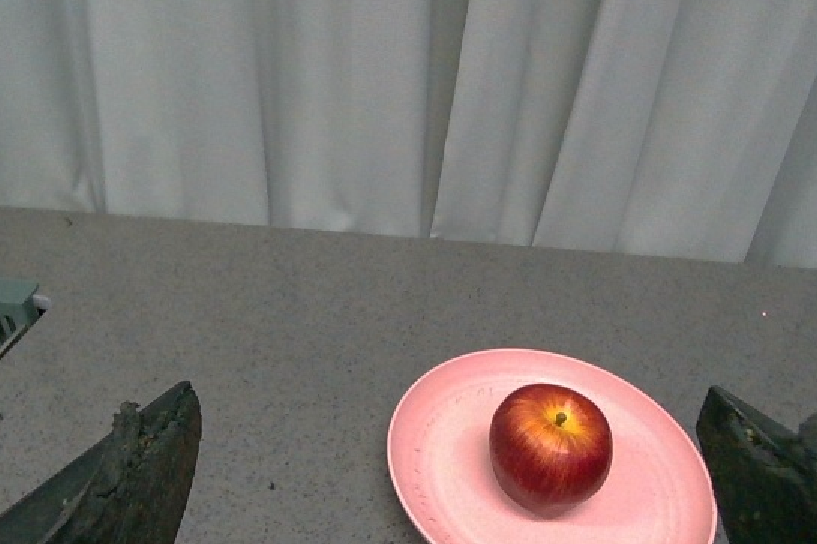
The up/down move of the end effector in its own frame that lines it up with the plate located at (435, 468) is 10 in down.
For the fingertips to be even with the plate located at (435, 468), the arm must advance 9 in.
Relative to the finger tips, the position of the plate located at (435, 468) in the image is lower.
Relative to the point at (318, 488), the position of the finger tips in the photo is higher.
